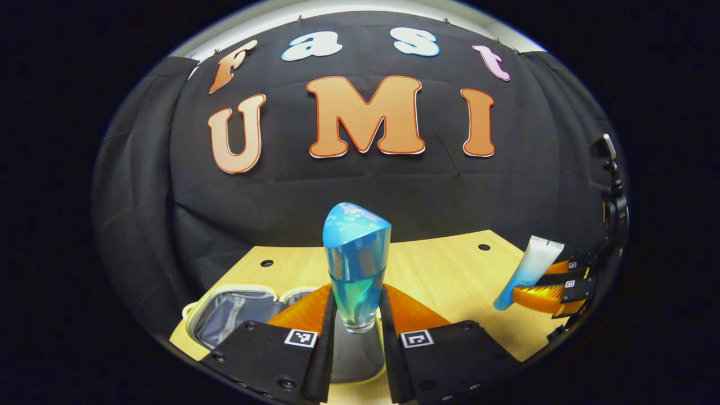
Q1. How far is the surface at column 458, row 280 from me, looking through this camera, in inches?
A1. 18.5 in

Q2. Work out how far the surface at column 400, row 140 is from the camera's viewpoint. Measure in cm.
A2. 56.1 cm

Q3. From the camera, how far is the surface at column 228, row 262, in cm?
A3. 72.2 cm

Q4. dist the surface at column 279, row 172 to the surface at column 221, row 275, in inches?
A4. 29.9 in

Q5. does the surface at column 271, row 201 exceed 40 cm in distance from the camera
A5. yes

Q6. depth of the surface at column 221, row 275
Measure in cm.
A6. 71.4 cm

